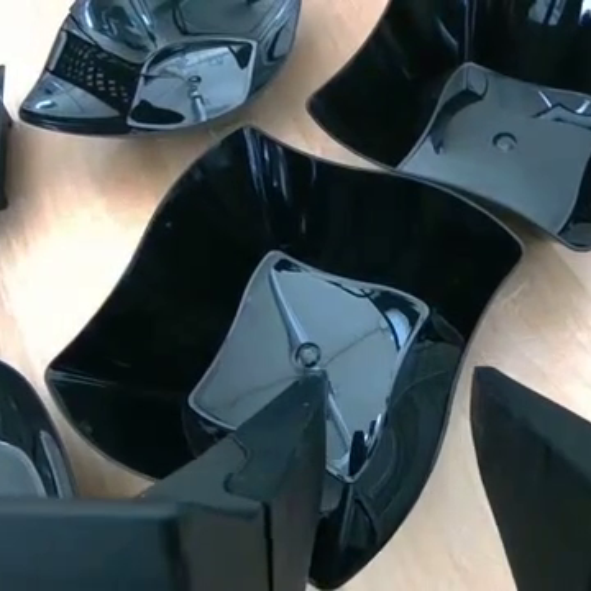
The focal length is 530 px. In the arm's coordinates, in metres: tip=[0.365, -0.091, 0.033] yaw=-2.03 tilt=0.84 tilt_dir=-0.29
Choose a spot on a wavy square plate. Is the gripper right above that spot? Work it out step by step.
Wavy square plate: pixel (227, 296)
Going straight down, the gripper lands at: (405, 419)
Gap right in the image ≈ -0.052 m
Gap up in the image ≈ 0.039 m
Image right, in the arm's axes = (cos(yaw), sin(yaw)) = (cos(-2.03), sin(-2.03)) = (-0.443, -0.896)
Image up, in the arm's axes = (-sin(yaw), cos(yaw)) = (0.896, -0.443)
Move = gap right × image right + gap up × image up = -0.052 × (-0.443, -0.896) + 0.039 × (0.896, -0.443) = (0.058, 0.029) m
New position = tip + move = (0.365, -0.091) + (0.058, 0.029) = (0.423, -0.062) m
Distance to move = √(0.058² + 0.029²) = 0.065 m
Lined up (within 0.02 m)? 0.065 ≥ 0.02, so no
